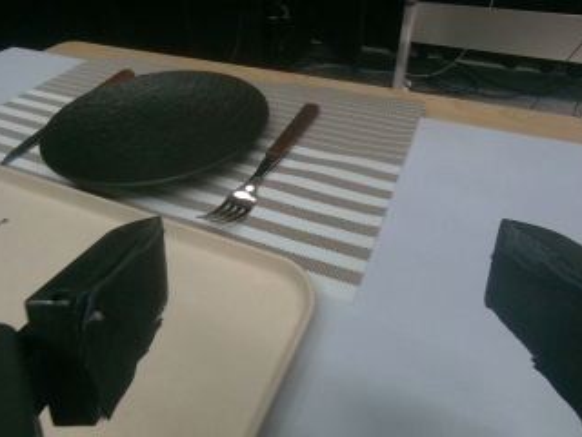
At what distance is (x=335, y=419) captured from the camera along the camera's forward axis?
0.631 feet

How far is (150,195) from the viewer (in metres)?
0.320

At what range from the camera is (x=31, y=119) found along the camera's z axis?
0.421 meters

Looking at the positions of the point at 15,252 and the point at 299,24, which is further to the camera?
the point at 299,24

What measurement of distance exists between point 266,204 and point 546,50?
1.586 meters

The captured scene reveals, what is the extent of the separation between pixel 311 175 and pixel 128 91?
0.237 metres

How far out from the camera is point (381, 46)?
2.065 m

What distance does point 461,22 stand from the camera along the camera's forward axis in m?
1.501

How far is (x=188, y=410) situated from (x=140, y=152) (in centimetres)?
23.7

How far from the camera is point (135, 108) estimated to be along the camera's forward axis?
410 mm

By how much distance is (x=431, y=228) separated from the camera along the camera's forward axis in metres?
0.287

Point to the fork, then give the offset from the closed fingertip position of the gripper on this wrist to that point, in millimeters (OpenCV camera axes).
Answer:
(262, 170), offset (-32, -47, 223)

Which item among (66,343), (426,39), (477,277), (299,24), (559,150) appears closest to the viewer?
(66,343)

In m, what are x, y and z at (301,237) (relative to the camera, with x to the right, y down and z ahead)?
(0.007, 0.014, 0.283)

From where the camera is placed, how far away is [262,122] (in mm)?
359

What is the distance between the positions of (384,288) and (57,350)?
0.212 meters

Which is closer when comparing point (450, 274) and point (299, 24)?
point (450, 274)

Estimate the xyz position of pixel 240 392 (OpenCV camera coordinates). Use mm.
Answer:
(-26, 89, 201)
